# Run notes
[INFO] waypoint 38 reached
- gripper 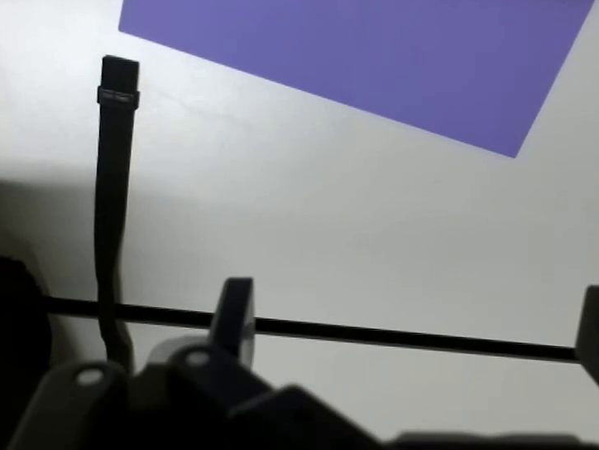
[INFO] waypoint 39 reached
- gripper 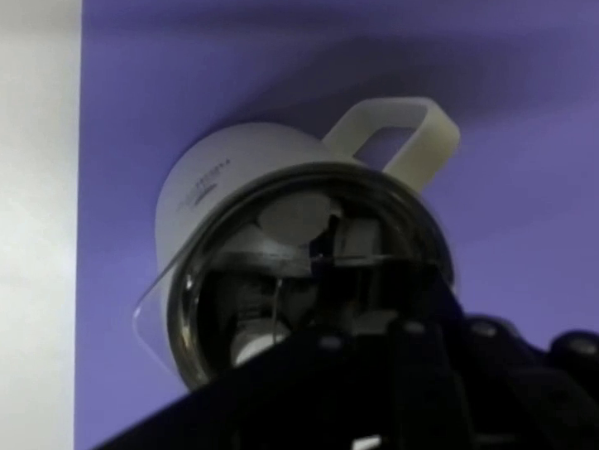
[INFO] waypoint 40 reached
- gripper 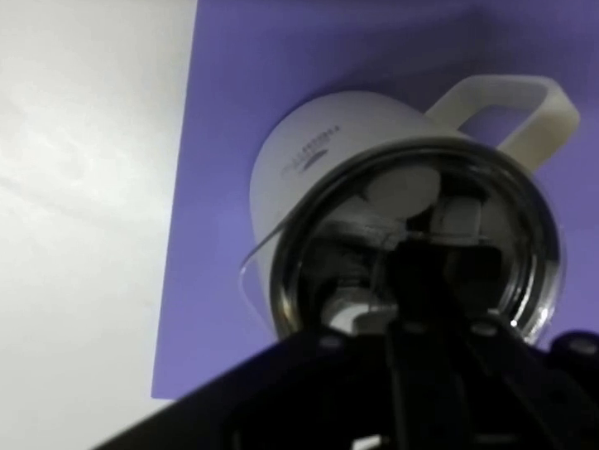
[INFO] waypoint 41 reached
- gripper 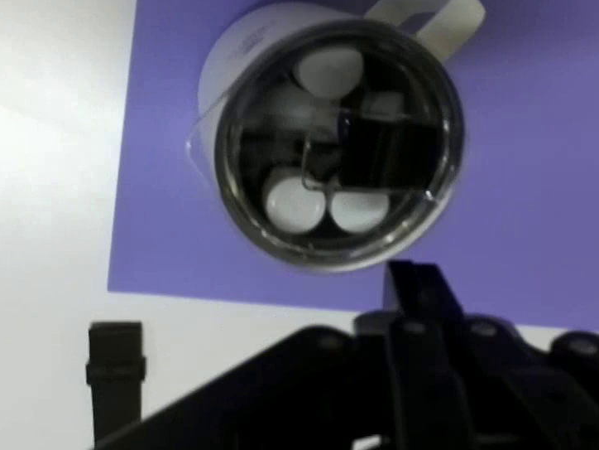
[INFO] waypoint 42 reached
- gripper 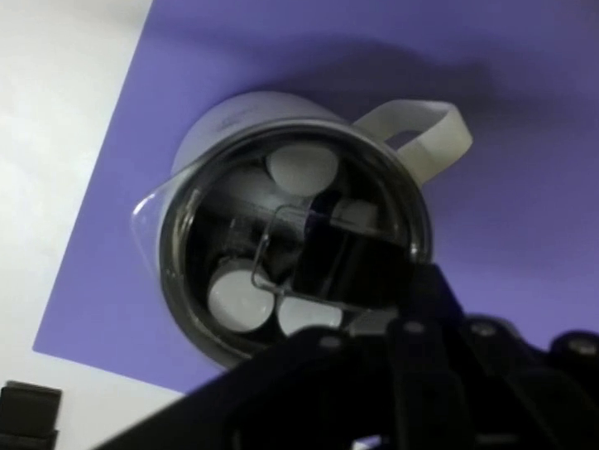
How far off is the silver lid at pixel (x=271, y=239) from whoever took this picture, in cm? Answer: Relative to the camera, the silver lid at pixel (x=271, y=239) sits at a depth of 18.9 centimeters.
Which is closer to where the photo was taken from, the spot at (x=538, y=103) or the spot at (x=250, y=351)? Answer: Between the spot at (x=538, y=103) and the spot at (x=250, y=351), the one closer to the camera is the spot at (x=250, y=351).
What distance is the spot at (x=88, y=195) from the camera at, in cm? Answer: The estimated depth of the spot at (x=88, y=195) from the camera is 26.6 centimeters.
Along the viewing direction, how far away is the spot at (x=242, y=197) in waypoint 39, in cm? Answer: The spot at (x=242, y=197) in waypoint 39 is at a depth of 16.0 centimeters.
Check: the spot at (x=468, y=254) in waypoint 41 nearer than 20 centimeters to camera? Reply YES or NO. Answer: NO
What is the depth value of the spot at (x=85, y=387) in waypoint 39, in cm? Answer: The spot at (x=85, y=387) in waypoint 39 lies at roughly 26.5 centimeters from the camera.
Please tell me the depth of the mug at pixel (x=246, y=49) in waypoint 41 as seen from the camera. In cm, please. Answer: The image puts the mug at pixel (x=246, y=49) in waypoint 41 at a depth of 20.1 centimeters.
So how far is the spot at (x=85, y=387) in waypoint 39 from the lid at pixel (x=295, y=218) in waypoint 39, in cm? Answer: From the spot at (x=85, y=387) in waypoint 39 to the lid at pixel (x=295, y=218) in waypoint 39 it is 15.0 centimeters.
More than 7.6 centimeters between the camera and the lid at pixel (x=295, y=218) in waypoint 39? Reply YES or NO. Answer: YES
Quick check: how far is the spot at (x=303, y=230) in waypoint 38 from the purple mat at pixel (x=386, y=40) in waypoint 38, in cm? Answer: The distance separating the spot at (x=303, y=230) in waypoint 38 and the purple mat at pixel (x=386, y=40) in waypoint 38 is roughly 17.1 centimeters.
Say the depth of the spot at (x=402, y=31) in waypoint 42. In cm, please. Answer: The depth of the spot at (x=402, y=31) in waypoint 42 is 26.6 centimeters.
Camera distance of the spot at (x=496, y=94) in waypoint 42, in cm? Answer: Along the camera's viewing axis, the spot at (x=496, y=94) in waypoint 42 is 28.1 centimeters out.
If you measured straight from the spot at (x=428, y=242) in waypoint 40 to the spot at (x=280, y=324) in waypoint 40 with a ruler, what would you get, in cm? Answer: The real-world distance between the spot at (x=428, y=242) in waypoint 40 and the spot at (x=280, y=324) in waypoint 40 is approximately 4.8 centimeters.
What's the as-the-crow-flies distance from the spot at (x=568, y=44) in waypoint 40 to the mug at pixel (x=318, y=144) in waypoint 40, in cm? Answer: distance from the spot at (x=568, y=44) in waypoint 40 to the mug at pixel (x=318, y=144) in waypoint 40 is roughly 13.5 centimeters
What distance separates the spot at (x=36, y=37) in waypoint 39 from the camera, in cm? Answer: As far as I can tell, the spot at (x=36, y=37) in waypoint 39 is 22.3 centimeters from the camera.
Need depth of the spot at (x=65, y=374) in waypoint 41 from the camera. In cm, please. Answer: The spot at (x=65, y=374) in waypoint 41 appears at a camera distance of 32.3 centimeters.
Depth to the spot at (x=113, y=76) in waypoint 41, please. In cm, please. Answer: From the lens, the spot at (x=113, y=76) in waypoint 41 is about 26.8 centimeters away.
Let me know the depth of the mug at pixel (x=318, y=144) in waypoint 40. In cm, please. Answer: Along the camera's viewing axis, the mug at pixel (x=318, y=144) in waypoint 40 is 18.8 centimeters out.
